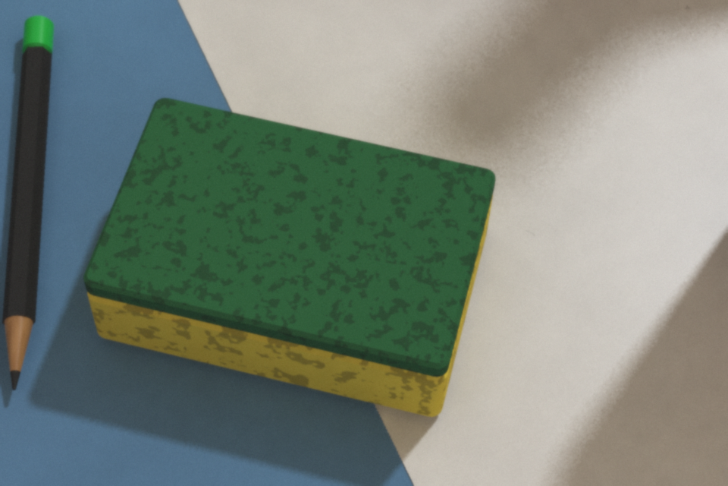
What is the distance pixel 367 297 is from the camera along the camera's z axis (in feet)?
1.179

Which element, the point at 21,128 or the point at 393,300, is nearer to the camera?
the point at 393,300

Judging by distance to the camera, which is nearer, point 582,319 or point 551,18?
point 582,319

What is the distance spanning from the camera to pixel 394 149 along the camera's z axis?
0.382 m

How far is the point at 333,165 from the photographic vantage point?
1.242 ft

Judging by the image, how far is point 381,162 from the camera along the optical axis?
38.0 cm

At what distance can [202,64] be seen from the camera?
1.414 feet

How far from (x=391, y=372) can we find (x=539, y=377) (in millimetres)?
44

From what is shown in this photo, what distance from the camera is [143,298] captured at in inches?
14.12

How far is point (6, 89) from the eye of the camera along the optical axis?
0.425 meters

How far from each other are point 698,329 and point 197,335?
0.415ft

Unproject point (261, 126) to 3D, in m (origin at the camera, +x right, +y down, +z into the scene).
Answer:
(-0.026, -0.029, 0.385)

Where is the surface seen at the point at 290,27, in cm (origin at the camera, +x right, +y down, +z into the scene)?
(-2.1, -6.1, 43.8)

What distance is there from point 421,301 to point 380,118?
7.9 cm

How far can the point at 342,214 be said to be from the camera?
14.62 inches

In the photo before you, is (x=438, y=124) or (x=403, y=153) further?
(x=438, y=124)

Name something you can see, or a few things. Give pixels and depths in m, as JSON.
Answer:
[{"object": "pencil", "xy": [27, 190], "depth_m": 0.398}]

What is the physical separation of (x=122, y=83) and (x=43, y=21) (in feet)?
0.092
